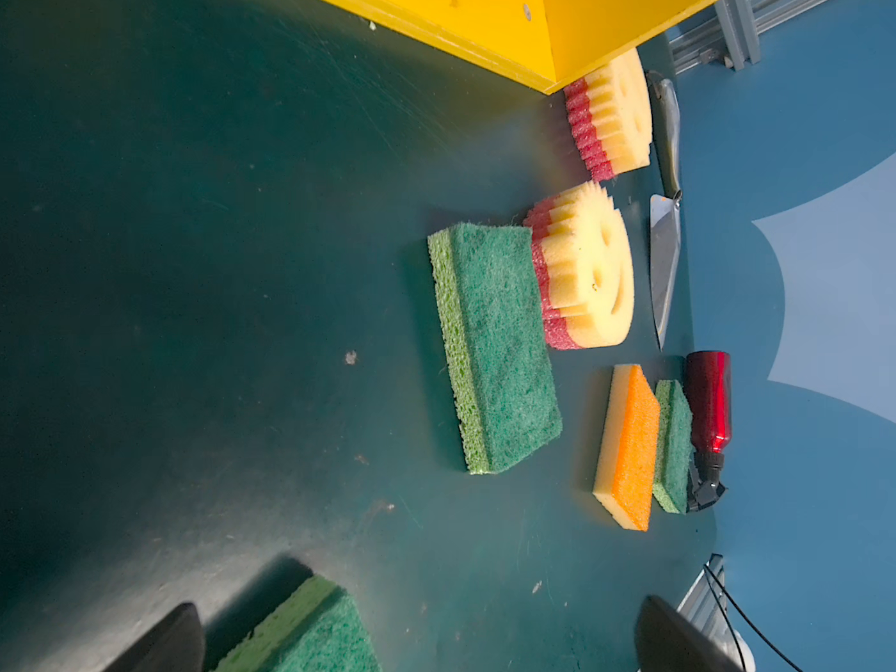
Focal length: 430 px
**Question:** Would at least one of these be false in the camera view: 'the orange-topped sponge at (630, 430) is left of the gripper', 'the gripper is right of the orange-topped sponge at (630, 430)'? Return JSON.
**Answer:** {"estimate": "yes"}

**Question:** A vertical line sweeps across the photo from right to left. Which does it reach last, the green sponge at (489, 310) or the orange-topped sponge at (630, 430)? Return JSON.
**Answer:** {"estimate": "the green sponge"}

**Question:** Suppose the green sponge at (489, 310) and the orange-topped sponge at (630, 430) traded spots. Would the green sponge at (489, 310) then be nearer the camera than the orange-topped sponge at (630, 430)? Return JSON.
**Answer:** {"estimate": "no"}

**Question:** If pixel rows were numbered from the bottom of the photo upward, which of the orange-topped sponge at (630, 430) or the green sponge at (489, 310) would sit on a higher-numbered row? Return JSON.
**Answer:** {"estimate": "the green sponge"}

